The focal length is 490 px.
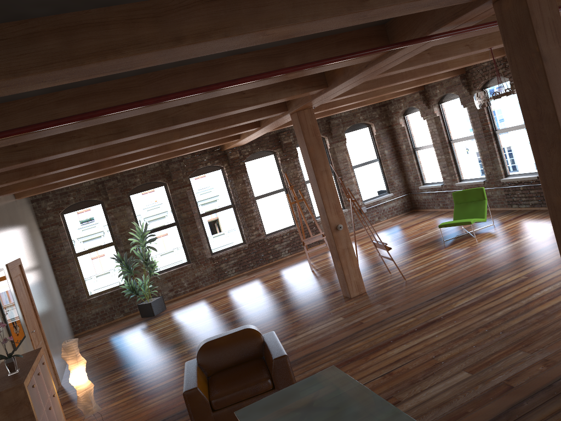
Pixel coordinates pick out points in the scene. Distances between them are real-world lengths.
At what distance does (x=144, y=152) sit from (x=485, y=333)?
5.82 meters

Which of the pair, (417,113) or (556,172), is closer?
(556,172)

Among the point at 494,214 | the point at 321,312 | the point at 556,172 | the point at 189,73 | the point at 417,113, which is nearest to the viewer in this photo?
the point at 556,172

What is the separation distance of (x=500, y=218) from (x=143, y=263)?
777cm

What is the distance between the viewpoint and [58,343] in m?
8.65

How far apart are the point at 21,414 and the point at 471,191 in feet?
27.9

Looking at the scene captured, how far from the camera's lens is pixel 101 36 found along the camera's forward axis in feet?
8.10

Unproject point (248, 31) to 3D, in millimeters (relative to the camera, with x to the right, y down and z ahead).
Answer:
(-177, -881, 2733)

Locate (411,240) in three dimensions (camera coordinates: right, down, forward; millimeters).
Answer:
(2805, 1129, 10373)

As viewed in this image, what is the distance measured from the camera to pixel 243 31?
272 centimetres

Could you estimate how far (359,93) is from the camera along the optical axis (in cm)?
812

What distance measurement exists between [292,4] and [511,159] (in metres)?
8.95

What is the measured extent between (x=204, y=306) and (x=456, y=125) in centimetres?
717

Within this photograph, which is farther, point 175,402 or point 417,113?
point 417,113

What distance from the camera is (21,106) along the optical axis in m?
3.65

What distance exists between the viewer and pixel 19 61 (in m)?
2.34

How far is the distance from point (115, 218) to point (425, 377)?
841 cm

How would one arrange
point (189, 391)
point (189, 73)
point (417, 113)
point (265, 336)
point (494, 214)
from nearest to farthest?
point (189, 73), point (189, 391), point (265, 336), point (494, 214), point (417, 113)

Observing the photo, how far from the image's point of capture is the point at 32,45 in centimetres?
236

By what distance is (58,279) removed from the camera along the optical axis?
1072 cm

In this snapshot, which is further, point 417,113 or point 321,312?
point 417,113

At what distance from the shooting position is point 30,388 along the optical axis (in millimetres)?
4260

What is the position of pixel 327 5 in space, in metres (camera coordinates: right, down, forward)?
(0.28, -1.09, 2.91)
